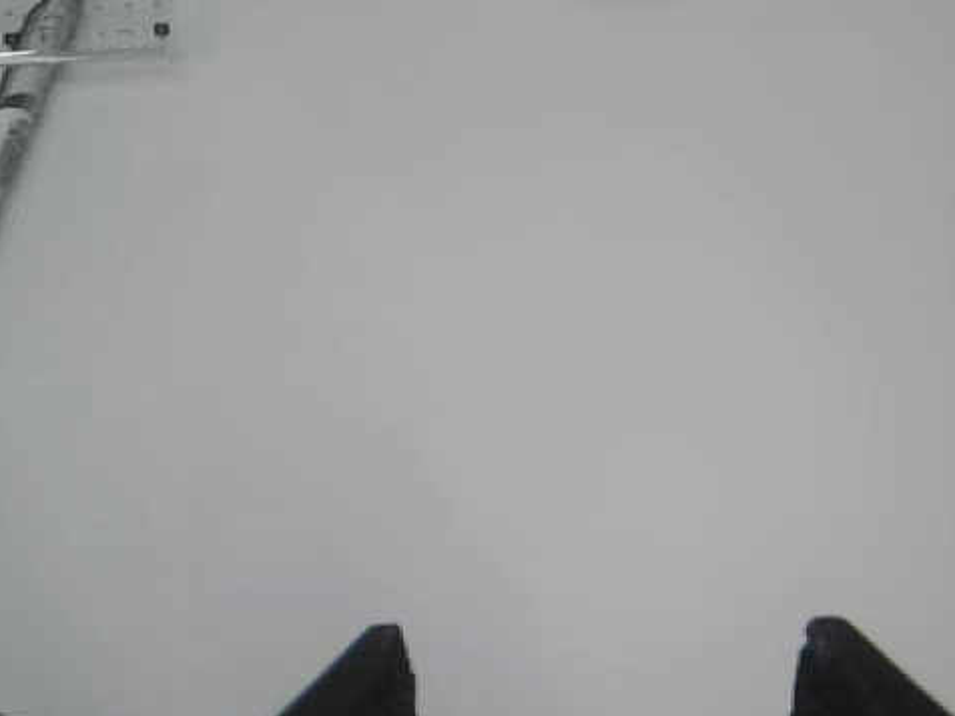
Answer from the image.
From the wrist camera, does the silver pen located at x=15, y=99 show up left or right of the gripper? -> left
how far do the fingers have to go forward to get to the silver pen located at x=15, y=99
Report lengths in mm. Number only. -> 271
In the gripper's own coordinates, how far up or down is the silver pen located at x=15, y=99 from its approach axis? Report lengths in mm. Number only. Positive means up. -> 39
